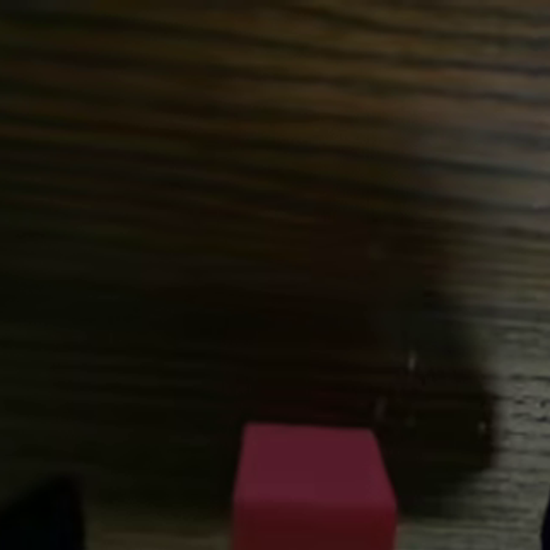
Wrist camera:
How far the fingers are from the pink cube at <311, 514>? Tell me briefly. roughly 0.019 m
